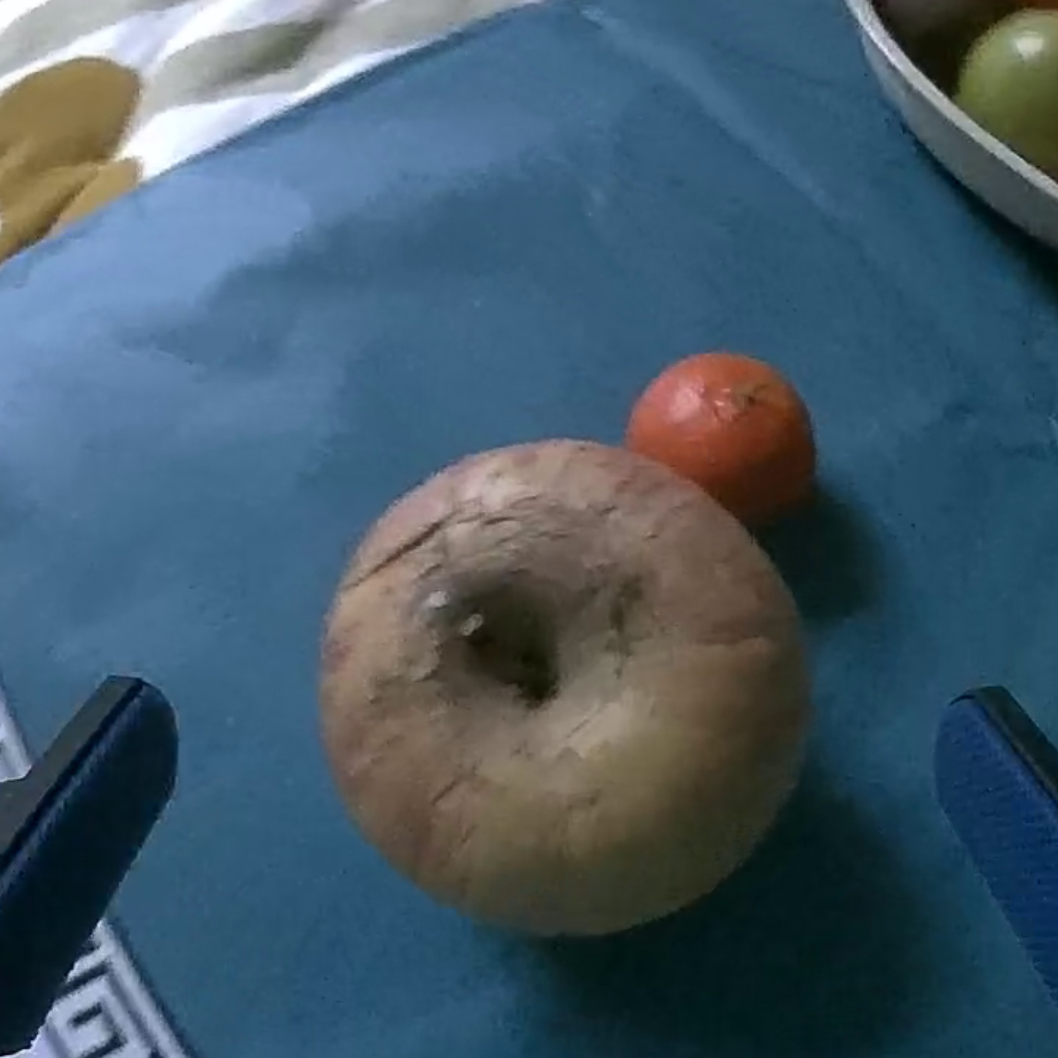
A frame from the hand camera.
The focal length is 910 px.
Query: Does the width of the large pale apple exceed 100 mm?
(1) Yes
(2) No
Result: 2
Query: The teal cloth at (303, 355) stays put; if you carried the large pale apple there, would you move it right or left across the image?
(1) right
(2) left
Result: 2
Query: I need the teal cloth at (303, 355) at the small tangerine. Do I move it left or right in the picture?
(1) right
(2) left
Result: 1
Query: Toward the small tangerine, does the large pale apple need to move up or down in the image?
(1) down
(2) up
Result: 2
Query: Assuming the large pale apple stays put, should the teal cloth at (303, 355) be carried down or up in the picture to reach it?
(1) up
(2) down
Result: 2
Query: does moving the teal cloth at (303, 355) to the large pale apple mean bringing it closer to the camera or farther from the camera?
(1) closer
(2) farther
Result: 1
